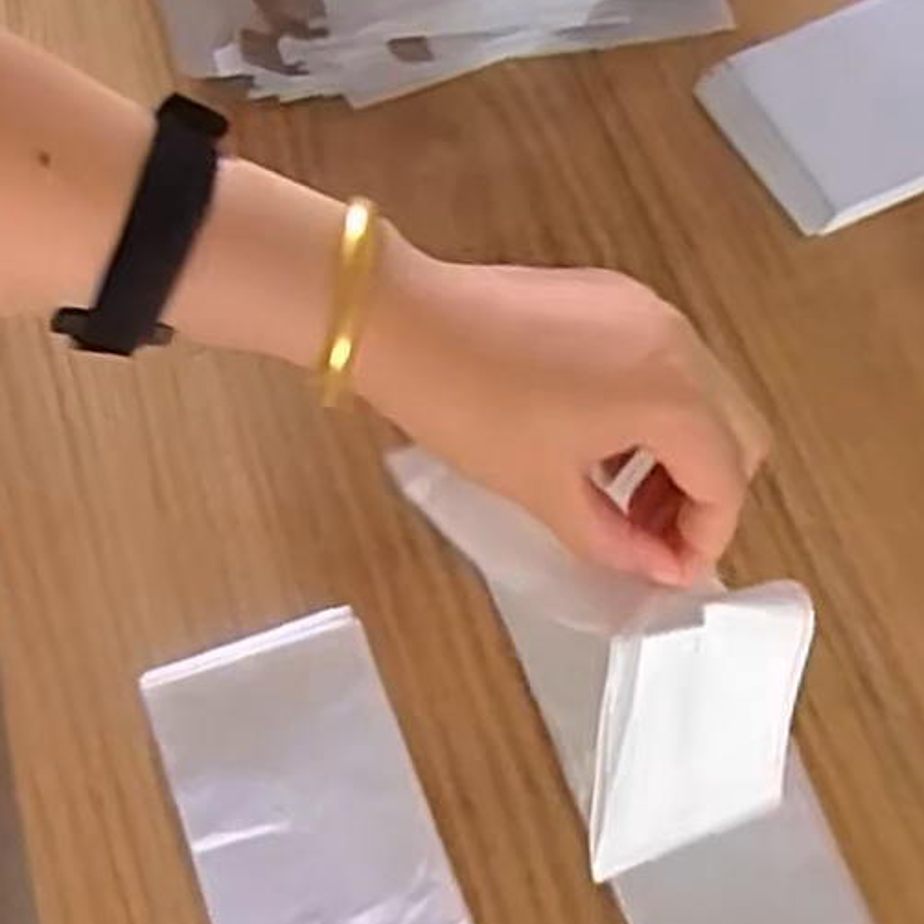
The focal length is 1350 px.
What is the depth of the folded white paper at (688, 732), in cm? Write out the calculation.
Endpoints: (797, 585), (598, 883)
True size ≈ 11.9 cm
Apparent size = √((797 - 598)² + (883 - 585)²) = 358 px
Depth = focal length × true size / apparent size = 1350 × 11.9 / 358 = 44.9 cm
